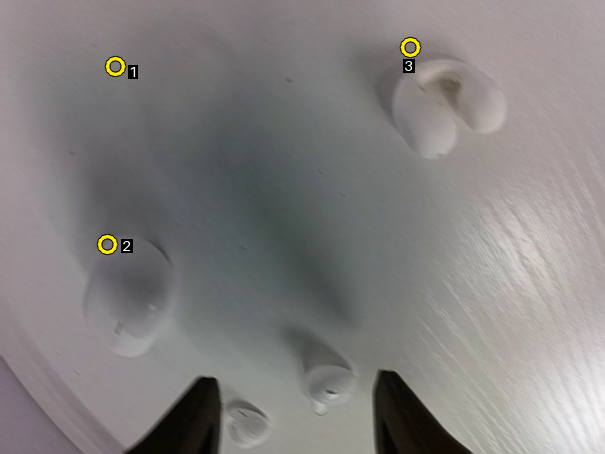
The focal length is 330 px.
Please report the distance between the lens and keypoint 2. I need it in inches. 4.4
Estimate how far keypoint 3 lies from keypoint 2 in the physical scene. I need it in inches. 4.8
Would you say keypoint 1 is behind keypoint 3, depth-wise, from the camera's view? yes
